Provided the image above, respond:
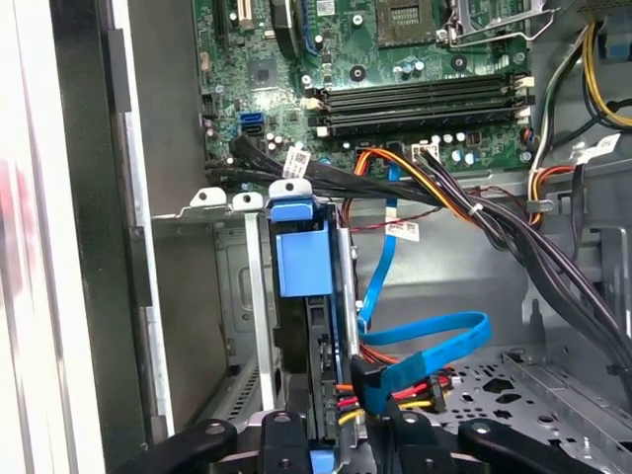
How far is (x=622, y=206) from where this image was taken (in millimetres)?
207

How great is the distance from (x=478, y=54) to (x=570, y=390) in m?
0.24

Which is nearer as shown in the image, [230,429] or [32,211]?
[230,429]

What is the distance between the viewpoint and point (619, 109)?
0.29 metres

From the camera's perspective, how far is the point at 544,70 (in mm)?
296

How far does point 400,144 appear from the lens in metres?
0.27

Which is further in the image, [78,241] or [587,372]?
[587,372]

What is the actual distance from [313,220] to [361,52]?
0.620ft

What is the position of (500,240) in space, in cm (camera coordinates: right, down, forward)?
(11.4, -0.1, 23.8)

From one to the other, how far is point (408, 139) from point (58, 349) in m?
0.34

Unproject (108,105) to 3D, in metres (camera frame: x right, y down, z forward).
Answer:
(-0.078, -0.051, 0.147)

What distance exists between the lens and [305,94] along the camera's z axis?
0.28 metres

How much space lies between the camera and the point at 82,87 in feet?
0.48

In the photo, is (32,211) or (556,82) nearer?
(556,82)

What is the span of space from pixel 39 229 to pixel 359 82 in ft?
0.97

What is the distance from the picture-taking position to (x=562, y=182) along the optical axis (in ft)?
0.82

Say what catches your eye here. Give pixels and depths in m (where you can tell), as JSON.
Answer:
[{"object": "silver cage", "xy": [212, 212], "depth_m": 0.175}, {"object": "blue cable", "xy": [434, 351]}, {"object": "colored wires", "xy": [395, 395]}, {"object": "disk", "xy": [304, 267], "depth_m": 0.162}]

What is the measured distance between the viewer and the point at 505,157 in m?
0.29
